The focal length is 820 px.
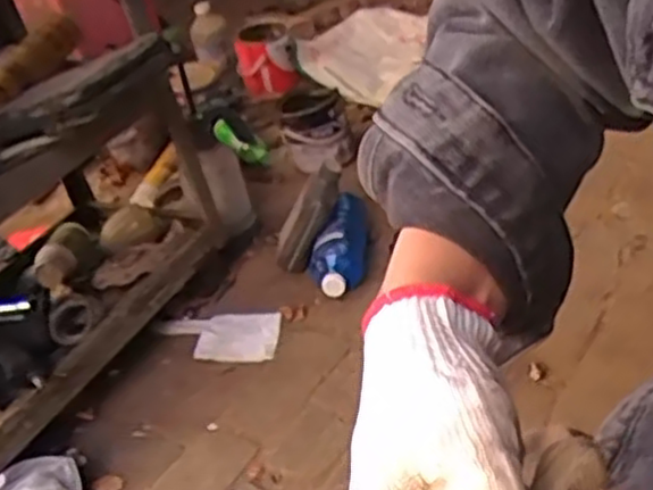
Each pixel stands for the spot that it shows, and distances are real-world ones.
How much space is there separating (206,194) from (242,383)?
0.362 meters

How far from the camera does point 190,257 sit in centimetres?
141.9

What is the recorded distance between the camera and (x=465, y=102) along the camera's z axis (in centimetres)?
38.1

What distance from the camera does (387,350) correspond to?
319 millimetres

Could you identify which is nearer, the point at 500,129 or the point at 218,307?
the point at 500,129

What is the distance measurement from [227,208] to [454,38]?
115.5 centimetres

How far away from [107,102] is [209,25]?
1.280 metres

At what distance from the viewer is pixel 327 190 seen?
1467mm

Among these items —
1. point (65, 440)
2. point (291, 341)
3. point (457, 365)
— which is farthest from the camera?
point (291, 341)

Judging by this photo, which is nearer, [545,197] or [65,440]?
[545,197]

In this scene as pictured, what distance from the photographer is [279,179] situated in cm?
193.9

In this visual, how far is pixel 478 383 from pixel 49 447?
104.1 centimetres

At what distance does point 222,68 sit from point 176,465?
134.5 cm

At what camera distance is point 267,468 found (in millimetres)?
1149

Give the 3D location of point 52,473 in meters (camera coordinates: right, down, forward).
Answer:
(-0.371, 0.311, 1.115)

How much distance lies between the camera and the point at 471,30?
0.423 meters

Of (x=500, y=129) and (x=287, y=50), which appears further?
(x=287, y=50)

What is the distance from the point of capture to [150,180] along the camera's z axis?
1.788 metres

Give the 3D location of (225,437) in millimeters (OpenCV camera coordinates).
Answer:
(-151, 287, 1217)

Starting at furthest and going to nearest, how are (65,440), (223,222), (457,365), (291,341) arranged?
(223,222) > (291,341) > (65,440) > (457,365)

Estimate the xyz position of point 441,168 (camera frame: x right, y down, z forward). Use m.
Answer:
(0.052, -0.034, 0.371)

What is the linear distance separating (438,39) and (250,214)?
3.983 ft

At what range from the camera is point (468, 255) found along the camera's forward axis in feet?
1.168
